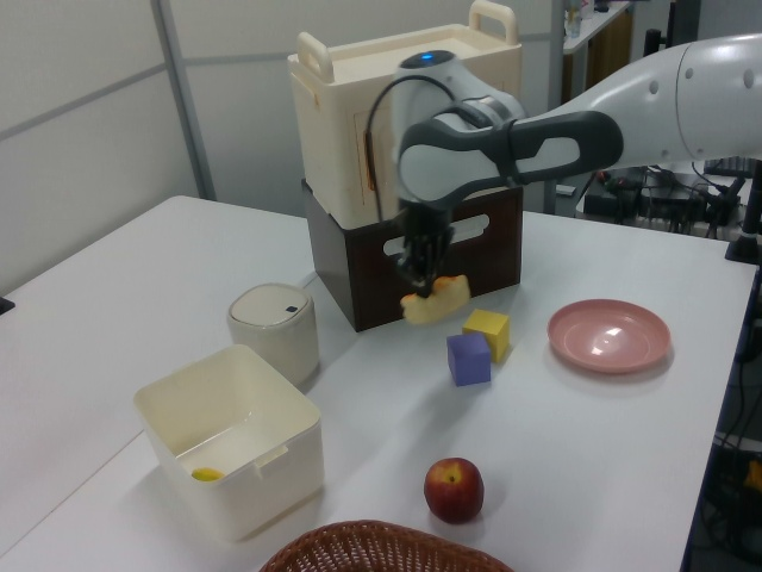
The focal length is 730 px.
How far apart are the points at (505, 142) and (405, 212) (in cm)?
26.7
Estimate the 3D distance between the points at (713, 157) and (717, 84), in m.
0.075
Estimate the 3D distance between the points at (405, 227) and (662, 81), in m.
0.413
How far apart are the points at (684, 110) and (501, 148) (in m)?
0.175
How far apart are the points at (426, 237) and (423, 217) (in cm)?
5.2
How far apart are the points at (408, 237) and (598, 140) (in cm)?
36.1
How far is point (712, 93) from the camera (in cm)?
63.1
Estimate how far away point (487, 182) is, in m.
0.772
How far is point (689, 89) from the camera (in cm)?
64.3
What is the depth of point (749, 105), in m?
0.616
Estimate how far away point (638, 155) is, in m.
0.699
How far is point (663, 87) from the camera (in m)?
0.665
